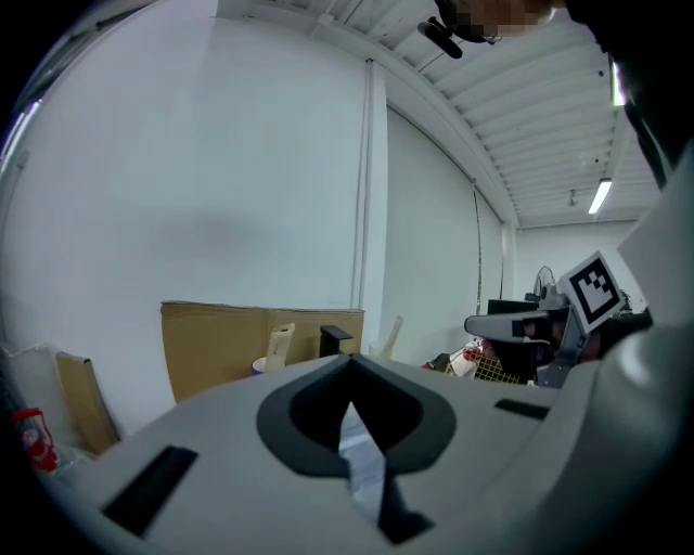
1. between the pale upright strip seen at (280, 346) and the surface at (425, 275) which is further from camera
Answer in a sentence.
Measured from the camera, the farther of the pale upright strip seen at (280, 346) and the surface at (425, 275) is the surface at (425, 275).
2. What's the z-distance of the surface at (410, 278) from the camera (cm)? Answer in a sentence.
From the lens, the surface at (410, 278) is about 94.2 cm away.
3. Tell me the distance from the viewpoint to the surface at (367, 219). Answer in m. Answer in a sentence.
The depth of the surface at (367, 219) is 0.581 m.
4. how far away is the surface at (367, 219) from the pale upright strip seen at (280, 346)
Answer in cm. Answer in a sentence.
distance from the pale upright strip seen at (280, 346) to the surface at (367, 219) is roughly 49.7 cm
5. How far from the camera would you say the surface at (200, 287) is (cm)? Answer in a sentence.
The surface at (200, 287) is at a depth of 34.2 cm.
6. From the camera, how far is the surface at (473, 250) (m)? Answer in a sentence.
In camera coordinates, the surface at (473, 250) has a depth of 1.528 m.
